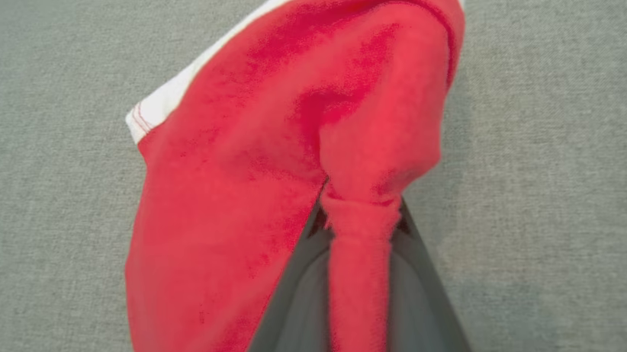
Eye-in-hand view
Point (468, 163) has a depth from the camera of 0.16 metres.
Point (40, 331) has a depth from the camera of 0.19 metres.
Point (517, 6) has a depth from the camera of 0.18 metres.
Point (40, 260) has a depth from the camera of 0.21 metres.
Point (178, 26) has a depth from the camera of 0.24 metres.
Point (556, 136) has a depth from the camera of 0.16 metres.
